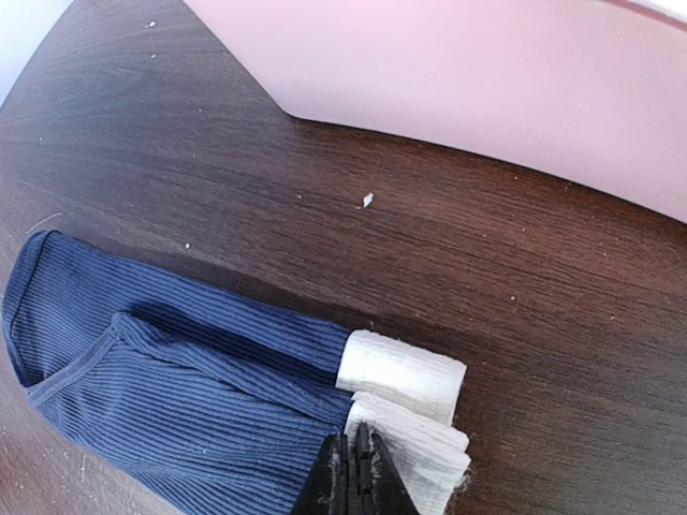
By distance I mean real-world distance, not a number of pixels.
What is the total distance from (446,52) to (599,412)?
0.115 meters

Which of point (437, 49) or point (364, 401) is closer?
point (437, 49)

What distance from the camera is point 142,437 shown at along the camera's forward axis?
0.351 ft

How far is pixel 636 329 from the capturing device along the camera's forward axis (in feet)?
0.305

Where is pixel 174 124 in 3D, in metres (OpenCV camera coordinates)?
(-0.093, -0.070, 0.171)

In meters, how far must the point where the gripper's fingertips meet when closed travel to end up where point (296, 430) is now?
0.019

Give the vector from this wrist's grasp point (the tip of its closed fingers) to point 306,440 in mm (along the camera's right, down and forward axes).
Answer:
(-14, 1, 7)

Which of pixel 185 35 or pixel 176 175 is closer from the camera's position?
pixel 176 175

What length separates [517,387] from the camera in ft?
0.328

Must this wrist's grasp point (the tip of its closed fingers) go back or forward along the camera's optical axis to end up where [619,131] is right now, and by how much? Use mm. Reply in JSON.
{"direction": "back", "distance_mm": 21}

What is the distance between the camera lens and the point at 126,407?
0.114 metres

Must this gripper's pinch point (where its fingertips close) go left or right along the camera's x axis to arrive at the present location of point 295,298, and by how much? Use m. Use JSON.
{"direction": "left", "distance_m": 0.020}

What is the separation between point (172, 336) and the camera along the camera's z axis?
12.1 cm

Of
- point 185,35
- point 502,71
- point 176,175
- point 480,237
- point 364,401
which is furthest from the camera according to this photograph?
point 185,35

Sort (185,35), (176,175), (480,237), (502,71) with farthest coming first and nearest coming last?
(185,35), (176,175), (480,237), (502,71)

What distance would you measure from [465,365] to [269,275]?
0.246 feet

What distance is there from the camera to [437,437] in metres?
0.087

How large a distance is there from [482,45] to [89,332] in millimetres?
184

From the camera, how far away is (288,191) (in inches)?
5.48

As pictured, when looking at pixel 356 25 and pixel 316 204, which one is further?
pixel 316 204

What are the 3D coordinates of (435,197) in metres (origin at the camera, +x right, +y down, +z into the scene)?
(0.030, -0.020, 0.123)

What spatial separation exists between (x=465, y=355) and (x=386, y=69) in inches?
3.45

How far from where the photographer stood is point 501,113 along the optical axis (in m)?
0.089

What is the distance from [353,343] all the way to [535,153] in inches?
3.20

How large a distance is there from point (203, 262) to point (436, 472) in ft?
0.378

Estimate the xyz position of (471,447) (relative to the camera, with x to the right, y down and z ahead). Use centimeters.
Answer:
(3.8, 6.0, 9.8)

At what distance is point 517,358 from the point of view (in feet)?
0.335
